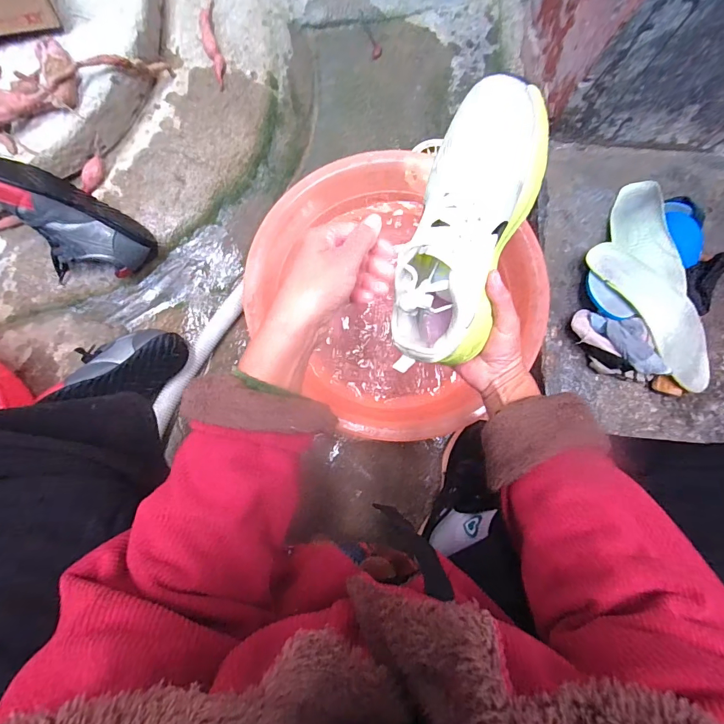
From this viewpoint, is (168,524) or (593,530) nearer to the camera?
(168,524)

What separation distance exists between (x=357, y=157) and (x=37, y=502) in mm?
594

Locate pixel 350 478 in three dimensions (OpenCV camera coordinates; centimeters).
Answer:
(-2.0, 20.0, 68.9)

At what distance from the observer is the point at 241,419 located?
262 millimetres

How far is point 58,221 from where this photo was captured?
55.8 cm

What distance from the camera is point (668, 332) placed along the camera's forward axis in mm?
584

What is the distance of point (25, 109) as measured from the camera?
0.562 meters

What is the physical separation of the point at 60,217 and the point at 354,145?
53.4cm

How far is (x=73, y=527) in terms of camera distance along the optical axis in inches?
10.85

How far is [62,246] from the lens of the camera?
1.935ft

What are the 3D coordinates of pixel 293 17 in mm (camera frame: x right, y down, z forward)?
(-139, -695, 808)

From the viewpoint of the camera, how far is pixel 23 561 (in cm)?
25.0

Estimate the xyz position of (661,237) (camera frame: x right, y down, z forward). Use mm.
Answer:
(444, -185, 593)

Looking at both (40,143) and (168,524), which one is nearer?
(168,524)

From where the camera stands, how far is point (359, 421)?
0.620 metres

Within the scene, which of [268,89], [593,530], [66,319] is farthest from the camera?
[268,89]

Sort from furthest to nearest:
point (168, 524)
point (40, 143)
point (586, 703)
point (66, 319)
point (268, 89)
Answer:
point (268, 89), point (66, 319), point (40, 143), point (168, 524), point (586, 703)

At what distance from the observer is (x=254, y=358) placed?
283mm

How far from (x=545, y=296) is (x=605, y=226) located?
0.552 ft

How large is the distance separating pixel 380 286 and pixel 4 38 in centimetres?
72.0

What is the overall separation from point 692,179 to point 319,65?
2.359 ft

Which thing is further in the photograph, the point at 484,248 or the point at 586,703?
the point at 484,248

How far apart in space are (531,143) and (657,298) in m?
0.399
